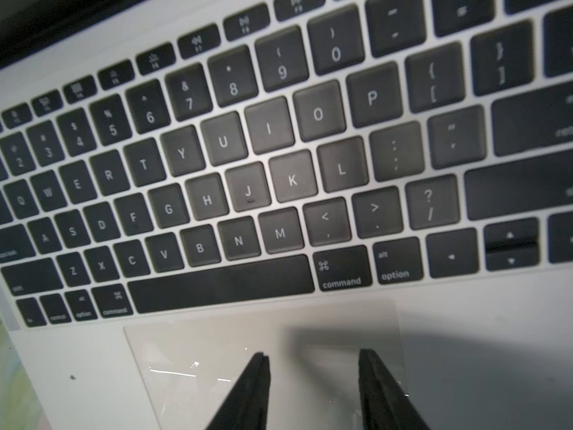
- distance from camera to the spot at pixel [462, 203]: 3.1 in
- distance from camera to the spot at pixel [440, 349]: 3.4 in
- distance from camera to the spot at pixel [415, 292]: 3.4 in
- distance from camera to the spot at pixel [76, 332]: 5.6 in
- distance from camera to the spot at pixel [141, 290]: 4.9 in
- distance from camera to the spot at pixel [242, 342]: 4.5 in
